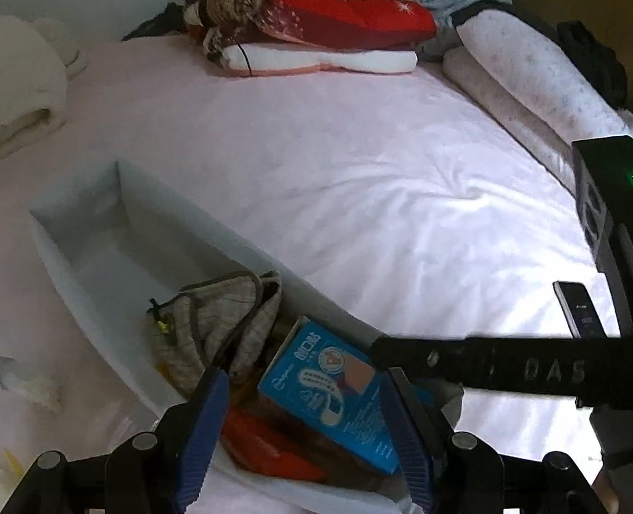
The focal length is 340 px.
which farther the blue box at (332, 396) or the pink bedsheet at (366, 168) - The pink bedsheet.
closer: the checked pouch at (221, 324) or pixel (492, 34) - The checked pouch at (221, 324).
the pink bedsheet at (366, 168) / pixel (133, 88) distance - 49.5 centimeters.
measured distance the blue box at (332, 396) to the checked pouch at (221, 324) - 8.4 centimeters.
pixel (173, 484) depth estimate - 5.7 centimeters.
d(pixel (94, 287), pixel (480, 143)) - 65.8 centimeters.
